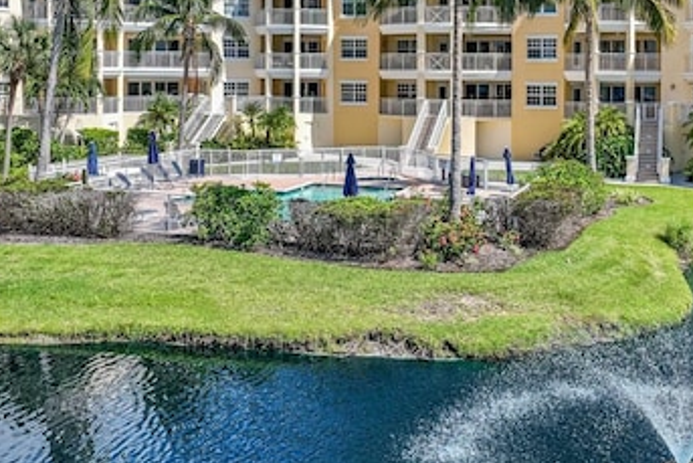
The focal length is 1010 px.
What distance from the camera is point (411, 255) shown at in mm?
27680

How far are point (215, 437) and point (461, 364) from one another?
589 centimetres

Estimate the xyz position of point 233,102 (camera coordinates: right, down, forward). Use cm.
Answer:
(-612, -700, 5425)

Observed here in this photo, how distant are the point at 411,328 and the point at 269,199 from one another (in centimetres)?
827

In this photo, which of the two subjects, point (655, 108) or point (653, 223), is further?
point (655, 108)

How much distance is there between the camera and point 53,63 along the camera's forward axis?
34080 mm

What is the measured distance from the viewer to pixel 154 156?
136 feet

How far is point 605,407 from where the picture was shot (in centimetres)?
1848

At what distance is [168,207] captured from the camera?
31.4 meters

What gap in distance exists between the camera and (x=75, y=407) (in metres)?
18.5

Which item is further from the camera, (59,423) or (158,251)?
(158,251)

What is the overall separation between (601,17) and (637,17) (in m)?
2.60

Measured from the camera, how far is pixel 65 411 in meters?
18.3

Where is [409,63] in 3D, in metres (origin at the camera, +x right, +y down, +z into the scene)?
(3.37, -9.01, 53.60)

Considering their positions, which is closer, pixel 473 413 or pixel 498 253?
pixel 473 413

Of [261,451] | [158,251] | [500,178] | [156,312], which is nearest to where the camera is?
[261,451]

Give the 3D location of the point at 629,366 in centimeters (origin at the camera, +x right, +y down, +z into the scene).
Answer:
(584, 278, 2095)

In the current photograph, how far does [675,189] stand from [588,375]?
2138 centimetres

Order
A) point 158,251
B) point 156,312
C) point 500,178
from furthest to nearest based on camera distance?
point 500,178 > point 158,251 > point 156,312

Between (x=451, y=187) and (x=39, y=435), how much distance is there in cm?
1480

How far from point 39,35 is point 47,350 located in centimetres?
2390

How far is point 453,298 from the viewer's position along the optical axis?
23958mm

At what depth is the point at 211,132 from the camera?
173ft
